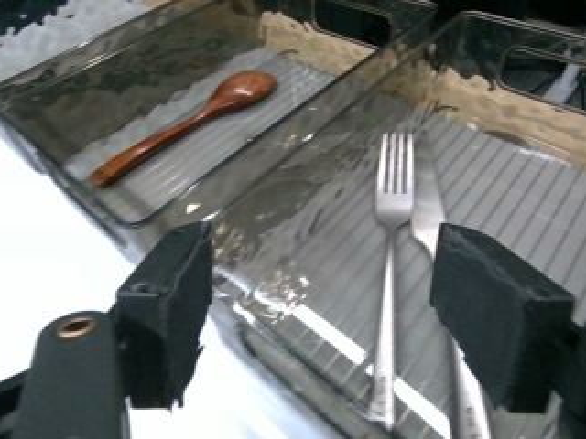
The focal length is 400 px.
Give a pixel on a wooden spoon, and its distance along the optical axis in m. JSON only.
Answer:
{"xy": [191, 123], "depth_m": 0.324}

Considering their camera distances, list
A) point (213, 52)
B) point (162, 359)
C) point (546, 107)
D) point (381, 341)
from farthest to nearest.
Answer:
1. point (213, 52)
2. point (546, 107)
3. point (381, 341)
4. point (162, 359)

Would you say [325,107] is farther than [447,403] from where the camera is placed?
Yes

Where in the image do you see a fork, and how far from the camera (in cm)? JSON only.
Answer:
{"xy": [390, 275], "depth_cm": 22.7}

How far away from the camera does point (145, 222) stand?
170 mm

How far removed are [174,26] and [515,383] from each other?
34.4 cm

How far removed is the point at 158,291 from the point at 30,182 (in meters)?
0.305

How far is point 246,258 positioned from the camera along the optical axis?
22.0 centimetres

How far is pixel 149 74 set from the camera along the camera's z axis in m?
0.330

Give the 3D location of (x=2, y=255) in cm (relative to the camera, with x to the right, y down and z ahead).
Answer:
(-19.6, 2.4, 26.1)

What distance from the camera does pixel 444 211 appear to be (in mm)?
252

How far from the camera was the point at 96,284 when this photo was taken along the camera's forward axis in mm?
240

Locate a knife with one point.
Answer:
[431, 227]

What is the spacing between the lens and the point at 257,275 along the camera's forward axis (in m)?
0.235

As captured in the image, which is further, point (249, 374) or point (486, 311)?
point (249, 374)

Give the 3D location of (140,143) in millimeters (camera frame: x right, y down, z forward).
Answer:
(-119, -59, 305)

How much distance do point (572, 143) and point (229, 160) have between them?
0.236 m

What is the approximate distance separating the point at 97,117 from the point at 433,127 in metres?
0.266

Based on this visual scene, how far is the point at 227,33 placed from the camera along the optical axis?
37.2 centimetres

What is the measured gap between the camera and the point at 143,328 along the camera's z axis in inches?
2.60
